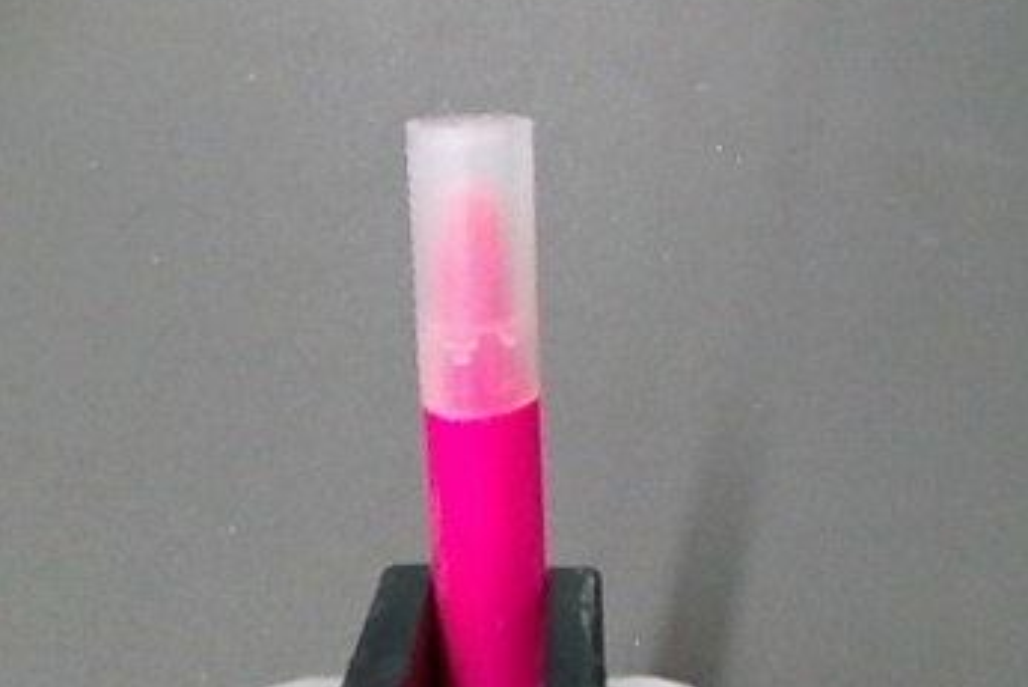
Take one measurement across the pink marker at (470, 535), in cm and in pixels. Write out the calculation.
Real size ≈ 1.3 cm
Edges: (431, 537), (541, 533)
Size in pixels = √((541 - 431)² + (537 - 533)²) = 110 px
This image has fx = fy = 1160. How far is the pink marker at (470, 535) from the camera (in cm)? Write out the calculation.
Depth = focal length · real size / size in pixels = 1160 · 1.3 / 110 = 13.7 cm
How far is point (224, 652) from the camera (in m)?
0.261
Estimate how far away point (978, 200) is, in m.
0.366
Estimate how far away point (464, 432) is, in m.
0.135
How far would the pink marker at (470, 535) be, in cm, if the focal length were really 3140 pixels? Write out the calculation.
Depth = focal length · real size / size in pixels = 3140 · 1.3 / 110 = 37.1 cm
